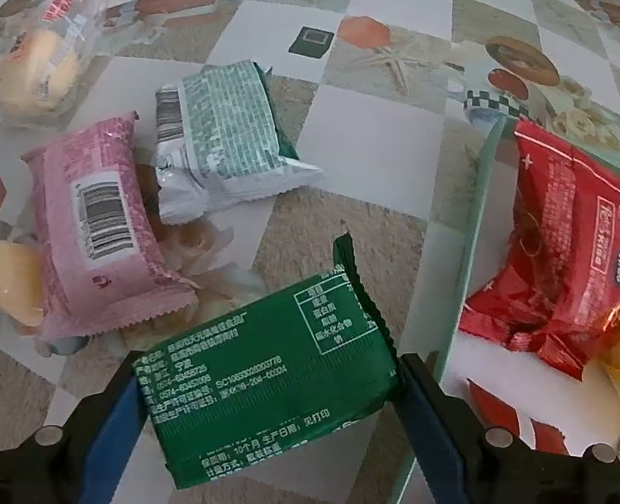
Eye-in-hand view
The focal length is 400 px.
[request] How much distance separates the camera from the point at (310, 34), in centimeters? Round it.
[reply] 21 centimeters.
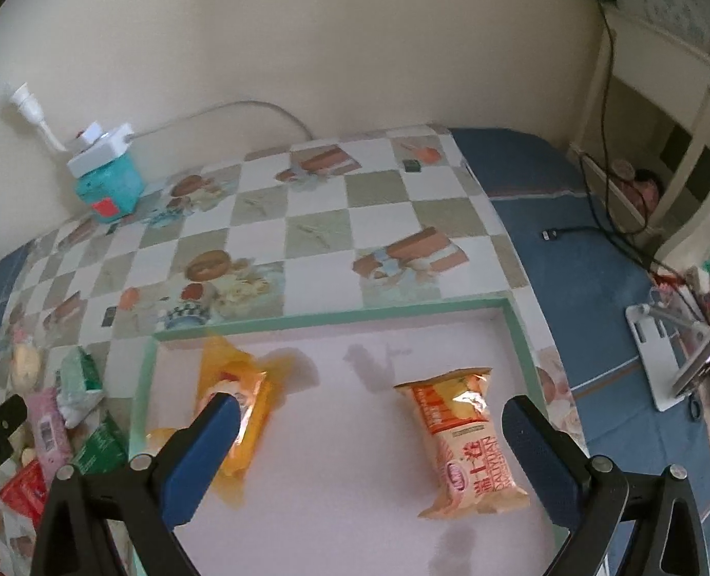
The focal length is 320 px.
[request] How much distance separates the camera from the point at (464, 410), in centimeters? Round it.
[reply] 17 centimeters.
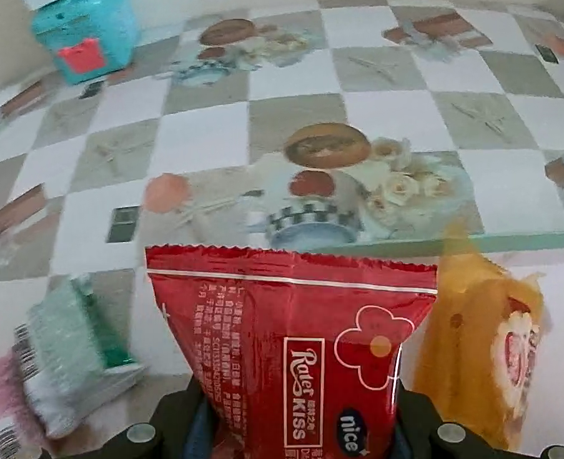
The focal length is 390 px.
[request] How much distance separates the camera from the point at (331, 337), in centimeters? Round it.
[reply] 8 centimeters.
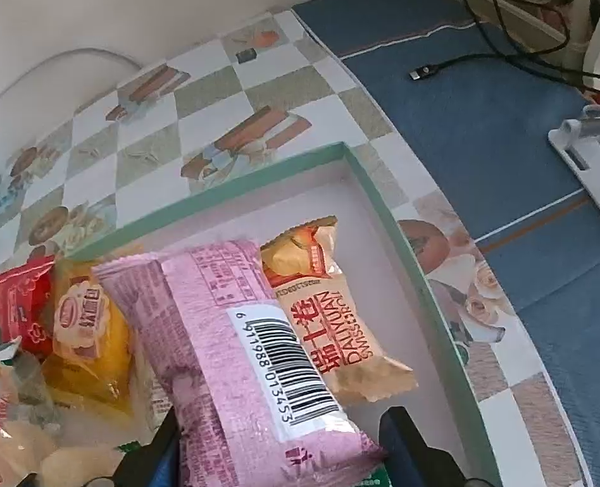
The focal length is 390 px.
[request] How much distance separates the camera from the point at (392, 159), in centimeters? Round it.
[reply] 26 centimeters.
